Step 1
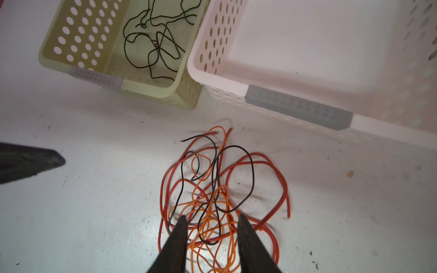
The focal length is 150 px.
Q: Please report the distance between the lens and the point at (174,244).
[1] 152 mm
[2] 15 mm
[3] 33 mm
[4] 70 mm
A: [4]
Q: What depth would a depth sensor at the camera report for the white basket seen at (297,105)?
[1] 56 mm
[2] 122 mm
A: [2]
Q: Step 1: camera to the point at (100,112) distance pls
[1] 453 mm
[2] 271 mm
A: [2]
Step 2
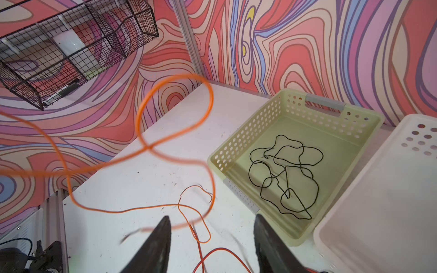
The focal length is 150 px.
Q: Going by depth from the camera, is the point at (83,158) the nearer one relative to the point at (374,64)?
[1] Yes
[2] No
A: [2]
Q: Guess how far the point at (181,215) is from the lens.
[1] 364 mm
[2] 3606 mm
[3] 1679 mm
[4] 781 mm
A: [1]
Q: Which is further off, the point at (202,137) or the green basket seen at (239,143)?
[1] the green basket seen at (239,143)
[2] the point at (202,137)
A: [2]
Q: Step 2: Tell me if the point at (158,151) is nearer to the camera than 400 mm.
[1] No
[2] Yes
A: [1]
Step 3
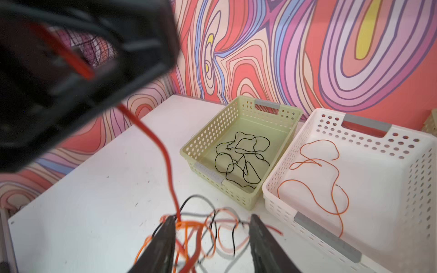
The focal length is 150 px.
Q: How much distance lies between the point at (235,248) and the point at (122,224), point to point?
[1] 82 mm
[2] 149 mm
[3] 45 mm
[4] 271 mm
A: [4]
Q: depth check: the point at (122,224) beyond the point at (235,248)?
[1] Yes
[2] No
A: [1]
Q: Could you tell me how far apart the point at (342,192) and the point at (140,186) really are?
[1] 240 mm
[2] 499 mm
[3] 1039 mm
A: [2]
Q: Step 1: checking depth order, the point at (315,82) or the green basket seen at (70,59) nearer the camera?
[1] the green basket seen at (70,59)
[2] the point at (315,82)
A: [2]
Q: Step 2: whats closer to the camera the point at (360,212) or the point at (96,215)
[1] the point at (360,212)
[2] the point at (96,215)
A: [1]
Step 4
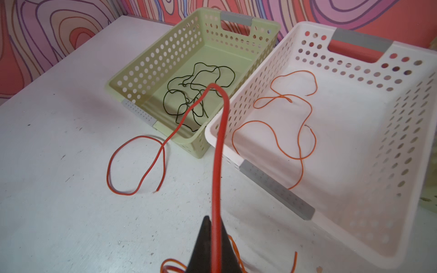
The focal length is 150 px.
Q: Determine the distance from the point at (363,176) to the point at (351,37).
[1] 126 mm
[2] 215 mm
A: [2]
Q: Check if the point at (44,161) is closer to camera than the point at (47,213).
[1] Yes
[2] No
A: [2]
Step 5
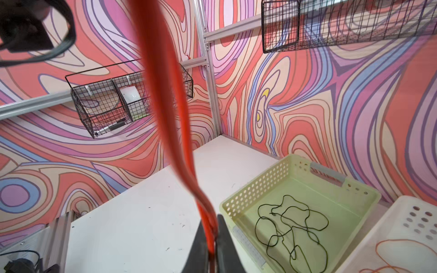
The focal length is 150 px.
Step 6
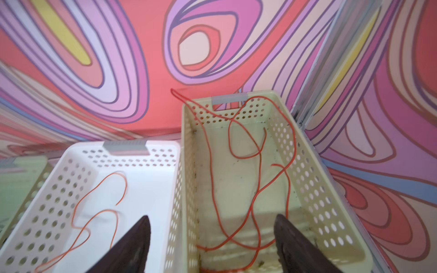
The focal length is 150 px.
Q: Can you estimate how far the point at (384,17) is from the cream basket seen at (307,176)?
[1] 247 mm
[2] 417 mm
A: [1]
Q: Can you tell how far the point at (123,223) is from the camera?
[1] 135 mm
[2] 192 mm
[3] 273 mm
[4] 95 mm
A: [3]
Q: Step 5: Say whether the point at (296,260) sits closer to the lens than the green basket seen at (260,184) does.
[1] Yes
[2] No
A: [1]
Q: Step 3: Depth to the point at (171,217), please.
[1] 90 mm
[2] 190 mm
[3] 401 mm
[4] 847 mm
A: [1]
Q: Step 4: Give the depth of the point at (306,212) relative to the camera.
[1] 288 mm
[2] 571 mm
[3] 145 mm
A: [3]
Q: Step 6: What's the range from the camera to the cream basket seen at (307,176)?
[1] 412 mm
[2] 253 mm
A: [2]
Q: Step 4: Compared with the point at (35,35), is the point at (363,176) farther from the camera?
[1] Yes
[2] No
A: [2]
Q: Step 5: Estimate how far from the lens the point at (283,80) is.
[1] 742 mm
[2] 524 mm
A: [2]
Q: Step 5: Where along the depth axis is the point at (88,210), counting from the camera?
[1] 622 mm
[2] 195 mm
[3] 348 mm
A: [1]
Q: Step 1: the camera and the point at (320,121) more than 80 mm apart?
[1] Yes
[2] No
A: [1]
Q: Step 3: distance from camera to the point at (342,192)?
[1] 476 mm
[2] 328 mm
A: [2]
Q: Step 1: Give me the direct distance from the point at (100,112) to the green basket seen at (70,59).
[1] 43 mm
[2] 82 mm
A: [2]
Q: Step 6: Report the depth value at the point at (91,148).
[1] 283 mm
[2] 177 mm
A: [1]
